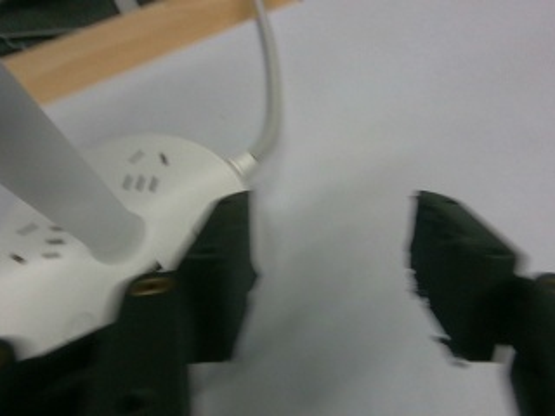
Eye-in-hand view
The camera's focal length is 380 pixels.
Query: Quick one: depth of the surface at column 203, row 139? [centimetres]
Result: 22.5 cm
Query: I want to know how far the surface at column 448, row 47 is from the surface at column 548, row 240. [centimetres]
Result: 14.1 cm
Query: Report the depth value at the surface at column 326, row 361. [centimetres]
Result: 16.0 cm
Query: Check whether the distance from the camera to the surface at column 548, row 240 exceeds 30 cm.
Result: No
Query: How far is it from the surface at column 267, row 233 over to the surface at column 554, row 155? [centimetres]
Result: 16.2 cm
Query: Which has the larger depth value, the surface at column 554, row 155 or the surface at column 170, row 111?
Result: The surface at column 170, row 111
